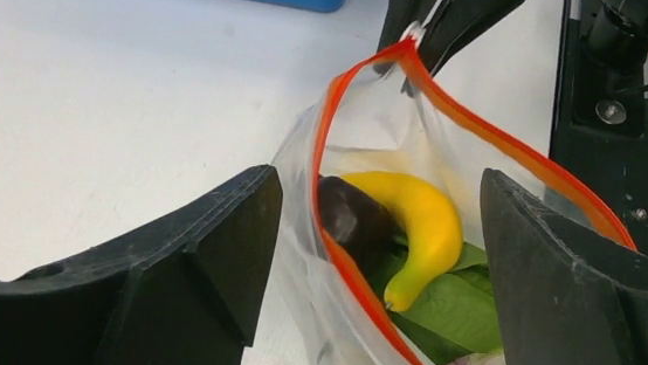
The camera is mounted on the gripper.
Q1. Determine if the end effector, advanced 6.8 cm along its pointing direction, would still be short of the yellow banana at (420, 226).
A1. no

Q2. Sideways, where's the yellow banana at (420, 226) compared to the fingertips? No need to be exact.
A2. right: 2 cm

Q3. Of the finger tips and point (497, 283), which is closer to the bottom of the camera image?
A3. point (497, 283)

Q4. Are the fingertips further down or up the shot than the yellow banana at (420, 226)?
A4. up

